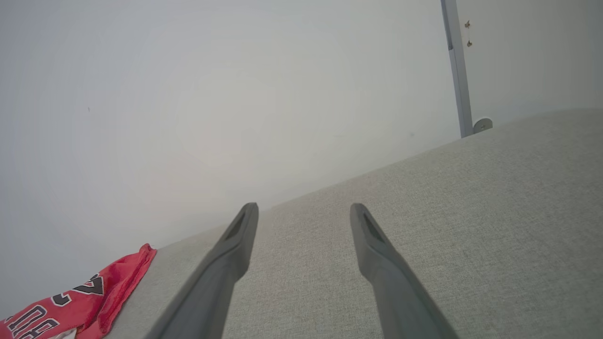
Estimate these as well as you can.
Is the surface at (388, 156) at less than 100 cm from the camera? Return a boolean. true
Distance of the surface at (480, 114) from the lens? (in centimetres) 55 cm
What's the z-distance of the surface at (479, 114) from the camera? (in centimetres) 55 cm
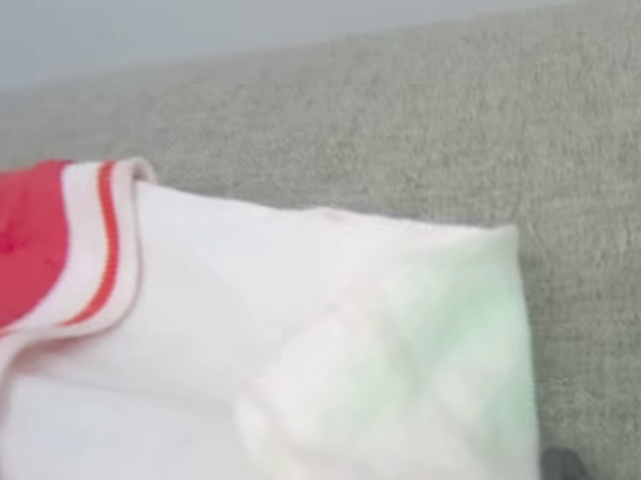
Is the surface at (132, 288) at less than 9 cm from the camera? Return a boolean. false
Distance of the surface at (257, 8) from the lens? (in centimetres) 40 cm
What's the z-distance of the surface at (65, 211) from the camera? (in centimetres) 16 cm
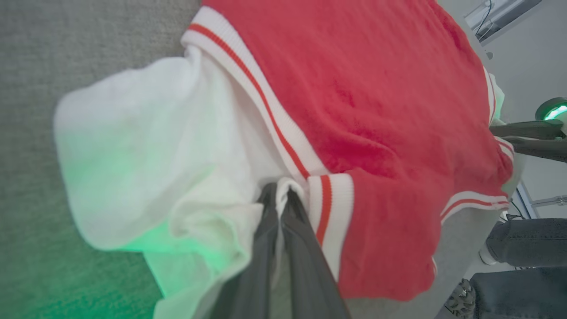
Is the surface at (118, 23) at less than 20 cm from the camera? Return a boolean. true
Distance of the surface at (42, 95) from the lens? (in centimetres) 6 cm
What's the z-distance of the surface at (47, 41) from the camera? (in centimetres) 7 cm
